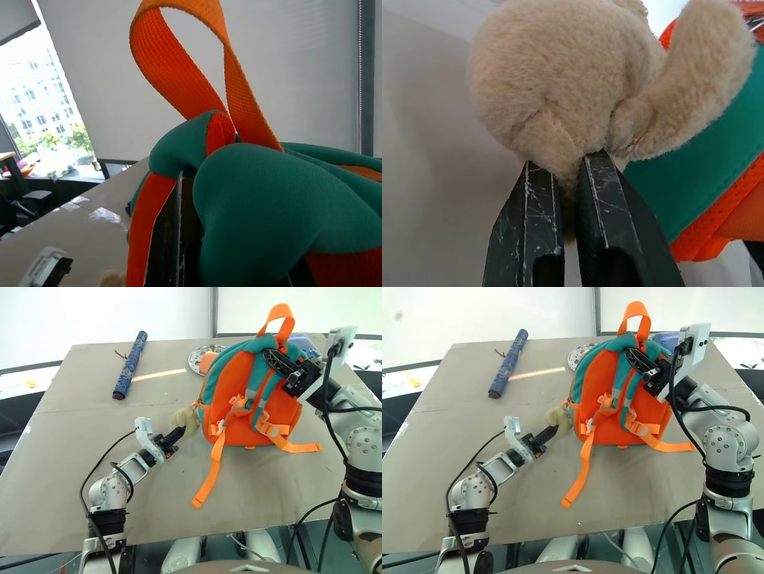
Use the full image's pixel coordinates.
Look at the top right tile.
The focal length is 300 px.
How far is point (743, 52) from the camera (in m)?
0.072
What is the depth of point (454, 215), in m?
0.118
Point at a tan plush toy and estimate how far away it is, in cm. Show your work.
Pixel: (595, 86)
Opposite edges: (469, 83), (734, 95)
Apparent span = √((734 - 469)² + (95 - 83)²) = 265 px
True span ≈ 7.1 cm
Depth = focal length · true span / apparent span = 300 · 7.1 / 265 = 8.0 cm
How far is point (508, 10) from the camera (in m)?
0.083
